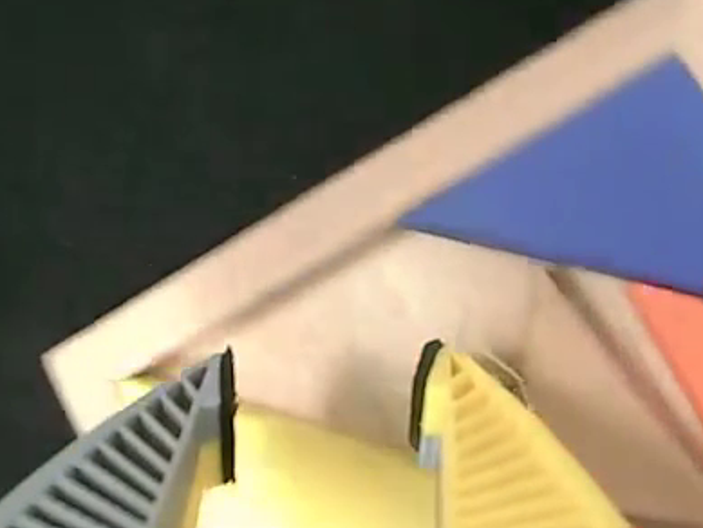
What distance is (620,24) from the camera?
13.6 cm

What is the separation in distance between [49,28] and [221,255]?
0.166 feet

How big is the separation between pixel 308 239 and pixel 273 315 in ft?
0.051

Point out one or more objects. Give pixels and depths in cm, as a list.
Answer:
- wooden tray (297, 239): 14.1 cm

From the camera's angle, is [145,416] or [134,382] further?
[134,382]

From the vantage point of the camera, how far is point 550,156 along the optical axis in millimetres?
137

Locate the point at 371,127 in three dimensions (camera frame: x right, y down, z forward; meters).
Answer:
(0.003, -0.023, 0.137)

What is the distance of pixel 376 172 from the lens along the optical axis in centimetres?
13.9

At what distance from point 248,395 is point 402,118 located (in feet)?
0.181

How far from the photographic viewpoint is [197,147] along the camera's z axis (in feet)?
0.456

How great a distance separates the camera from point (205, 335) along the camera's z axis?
14.4 cm

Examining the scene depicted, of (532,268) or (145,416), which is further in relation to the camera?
(532,268)

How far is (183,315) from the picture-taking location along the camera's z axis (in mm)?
142

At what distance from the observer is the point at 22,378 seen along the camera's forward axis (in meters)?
0.142

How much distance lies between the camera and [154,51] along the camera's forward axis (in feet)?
0.458

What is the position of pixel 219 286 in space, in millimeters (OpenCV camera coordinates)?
(-23, 4, 142)
